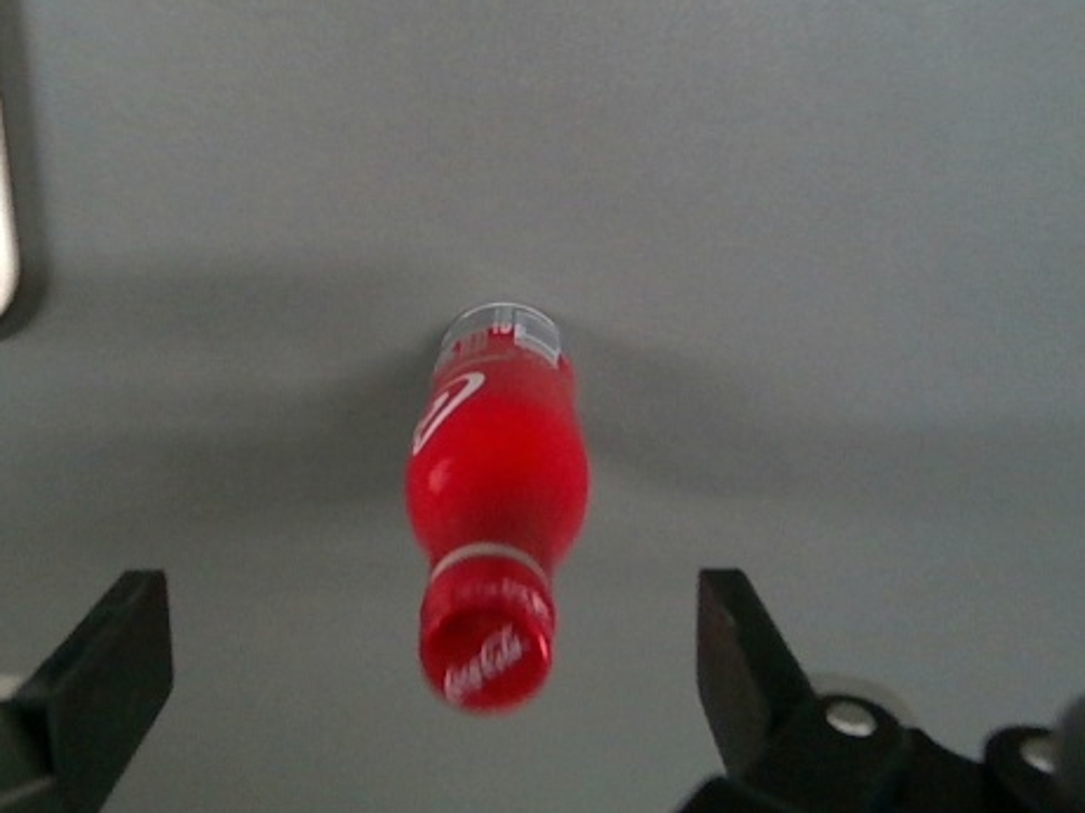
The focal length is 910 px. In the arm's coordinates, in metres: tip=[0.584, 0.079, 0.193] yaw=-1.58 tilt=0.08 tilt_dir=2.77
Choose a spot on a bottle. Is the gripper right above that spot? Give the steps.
Bottle: pixel (499, 473)
Where the gripper would land: (456, 396)
Offset right in the picture ≈ 0.012 m
Offset up in the picture ≈ -0.010 m
Picture right, in the arm's axes = (cos(yaw), sin(yaw)) = (cos(-1.58), sin(-1.58)) = (-0.009, -1.000)
Picture up, in the arm's axes = (-sin(yaw), cos(yaw)) = (1.000, -0.009)
Move = offset right * picture right + offset up * picture up = 0.012 * (-0.009, -1.000) + (-0.010) * (1.000, -0.009) = (-0.010, -0.012) m
Target = tip + move = (0.584, 0.079) + (-0.010, -0.012) = (0.574, 0.067) m
Length of the move = sqrt((-0.010)^2 + (-0.012)^2) = 0.016 m
Lined up (within 0.02 m)? 0.016 < 0.02, so yes
